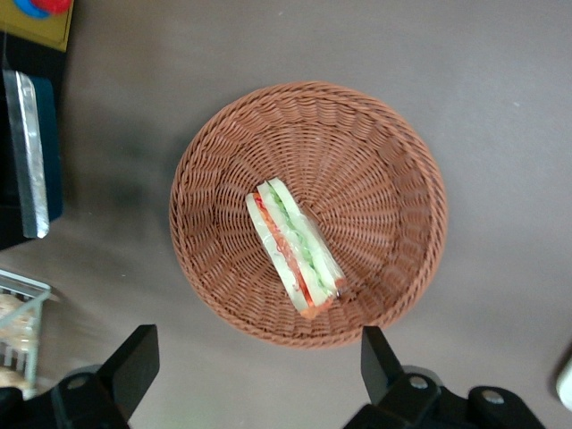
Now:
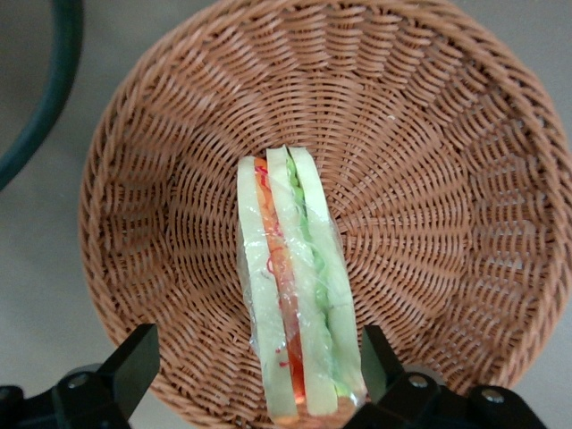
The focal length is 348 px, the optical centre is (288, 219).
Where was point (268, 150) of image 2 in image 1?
[258, 186]
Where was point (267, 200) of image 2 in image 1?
[266, 215]
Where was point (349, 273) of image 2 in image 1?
[333, 233]
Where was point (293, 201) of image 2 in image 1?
[279, 211]
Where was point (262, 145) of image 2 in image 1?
[254, 183]
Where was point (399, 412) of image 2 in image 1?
on the gripper
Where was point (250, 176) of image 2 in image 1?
[253, 205]
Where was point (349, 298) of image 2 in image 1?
[320, 250]
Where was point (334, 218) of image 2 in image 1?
[311, 206]
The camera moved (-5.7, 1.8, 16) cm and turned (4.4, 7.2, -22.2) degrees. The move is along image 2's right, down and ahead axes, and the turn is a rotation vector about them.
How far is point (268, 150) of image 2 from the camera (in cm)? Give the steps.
Same point in image 1: (258, 186)
Lens distortion: small
With the camera's turn undone = (258, 186) rotated by (-4.4, -7.2, 22.2) degrees = (224, 194)
Parallax in x = 224 - 268 = -44 px
Pixels from centre = 224 - 288 = -64 px
Depth = (focal length × move right - pixels from centre × move ahead) / parallax = (348 × (-5.7) - (-64) × 16) / (-44) = (-1983.6 - (-1024)) / (-44) = -959.6 / (-44) = 21.8 cm
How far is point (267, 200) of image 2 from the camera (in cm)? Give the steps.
Same point in image 1: (266, 215)
Lens distortion: small
With the camera's turn undone = (266, 215) rotated by (-4.4, -7.2, 22.2) degrees = (221, 225)
Parallax in x = 221 - 267 = -46 px
Pixels from centre = 221 - 288 = -67 px
Depth = (focal length × move right - pixels from centre × move ahead) / parallax = (348 × (-5.7) - (-67) × 16) / (-46) = (-1983.6 - (-1072)) / (-46) = -911.6 / (-46) = 19.8 cm
